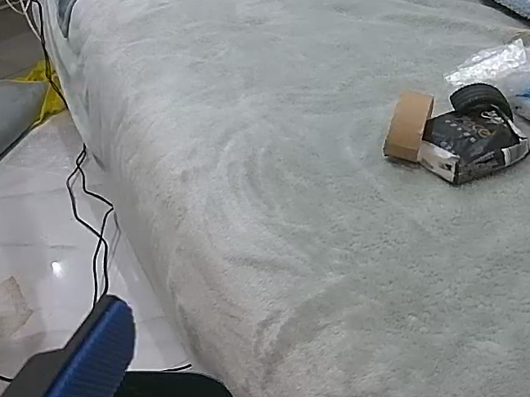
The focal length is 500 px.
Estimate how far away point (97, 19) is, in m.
0.727
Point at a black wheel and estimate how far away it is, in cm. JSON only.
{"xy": [473, 97], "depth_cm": 33.9}
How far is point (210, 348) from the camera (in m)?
0.320
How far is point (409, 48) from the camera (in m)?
0.486
